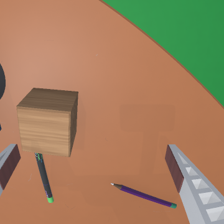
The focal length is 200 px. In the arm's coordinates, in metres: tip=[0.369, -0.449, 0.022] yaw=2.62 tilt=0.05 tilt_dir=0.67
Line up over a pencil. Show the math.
Pencil: pixel (144, 195)
Where the gripper would land: (96, 106)
Gap right in the picture ≈ 0.066 m
Gap up in the picture ≈ -0.135 m
Picture right, in the arm's axes = (cos(yaw), sin(yaw)) = (cos(2.62), sin(2.62)) = (-0.867, 0.498)
Picture up, in the arm's axes = (-sin(yaw), cos(yaw)) = (-0.498, -0.867)
Move = gap right * picture right + gap up * picture up = 0.066 * (-0.867, 0.498) + (-0.135) * (-0.498, -0.867) = (0.010, 0.150) m
New position = tip + move = (0.369, -0.449) + (0.010, 0.150) = (0.379, -0.299) m
Distance to move = sqrt(0.010^2 + 0.150^2) = 0.150 m
Lined up already (within 0.02 m)? 0.150 >= 0.02, so no
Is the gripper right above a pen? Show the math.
Pen: pixel (44, 177)
Where the gripper would land: (96, 106)
Gap right in the picture ≈ -0.070 m
Gap up in the picture ≈ -0.098 m
Picture right, in the arm's axes = (cos(yaw), sin(yaw)) = (cos(2.62), sin(2.62)) = (-0.867, 0.498)
Picture up, in the arm's axes = (-sin(yaw), cos(yaw)) = (-0.498, -0.867)
Move = gap right * picture right + gap up * picture up = -0.070 * (-0.867, 0.498) + (-0.098) * (-0.498, -0.867) = (0.109, 0.050) m
New position = tip + move = (0.369, -0.449) + (0.109, 0.050) = (0.478, -0.399) m
Distance to move = sqrt(0.109^2 + 0.050^2) = 0.120 m
Lined up (within 0.02 m)? 0.120 >= 0.02, so no
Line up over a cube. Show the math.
Cube: pixel (48, 121)
Where the gripper would land: (96, 106)
Gap right in the picture ≈ -0.037 m
Gap up in the picture ≈ 0.009 m (measured in the arm's xy plane; from this camera angle, the point appears below the landing spot)
Picture right, in the arm's axes = (cos(yaw), sin(yaw)) = (cos(2.62), sin(2.62)) = (-0.867, 0.498)
Picture up, in the arm's axes = (-sin(yaw), cos(yaw)) = (-0.498, -0.867)
Move = gap right * picture right + gap up * picture up = -0.037 * (-0.867, 0.498) + 0.009 * (-0.498, -0.867) = (0.028, -0.026) m
New position = tip + move = (0.369, -0.449) + (0.028, -0.026) = (0.397, -0.475) m
Distance to move = sqrt(0.028^2 + (-0.026)^2) = 0.038 m
Lined up already (within 0.02 m)? 0.038 >= 0.02, so no
